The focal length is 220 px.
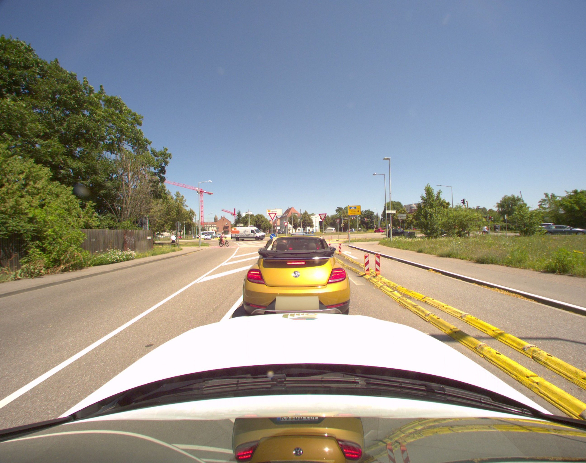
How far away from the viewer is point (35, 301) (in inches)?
222

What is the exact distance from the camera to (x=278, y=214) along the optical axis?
84.4 feet

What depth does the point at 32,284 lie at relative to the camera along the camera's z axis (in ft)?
24.5

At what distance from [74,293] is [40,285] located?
2.25m

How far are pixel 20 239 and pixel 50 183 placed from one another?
4473 millimetres

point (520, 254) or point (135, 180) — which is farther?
point (135, 180)

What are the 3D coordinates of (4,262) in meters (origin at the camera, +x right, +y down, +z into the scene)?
(-11.30, 1.24, 8.46)

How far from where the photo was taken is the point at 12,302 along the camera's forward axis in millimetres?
5635

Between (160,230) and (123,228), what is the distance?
87.4 ft

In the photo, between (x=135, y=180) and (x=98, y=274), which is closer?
(x=98, y=274)

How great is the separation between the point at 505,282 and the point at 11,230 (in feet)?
55.4

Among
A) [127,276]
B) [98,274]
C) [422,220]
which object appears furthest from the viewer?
[422,220]

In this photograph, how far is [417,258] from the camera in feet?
34.2

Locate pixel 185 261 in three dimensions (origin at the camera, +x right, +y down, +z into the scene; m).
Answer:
(-6.92, 1.91, 13.56)

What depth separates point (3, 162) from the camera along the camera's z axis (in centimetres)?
987

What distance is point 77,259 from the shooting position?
10369 millimetres

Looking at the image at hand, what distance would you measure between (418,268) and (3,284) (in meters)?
15.0

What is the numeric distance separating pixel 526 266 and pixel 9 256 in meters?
18.8

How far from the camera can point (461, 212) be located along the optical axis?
22.1 m

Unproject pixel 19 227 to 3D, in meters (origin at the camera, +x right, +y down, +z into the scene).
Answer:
(-11.09, -0.11, 8.77)

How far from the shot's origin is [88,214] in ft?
42.9

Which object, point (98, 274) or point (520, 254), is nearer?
point (520, 254)

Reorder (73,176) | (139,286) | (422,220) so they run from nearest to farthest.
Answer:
(139,286), (73,176), (422,220)
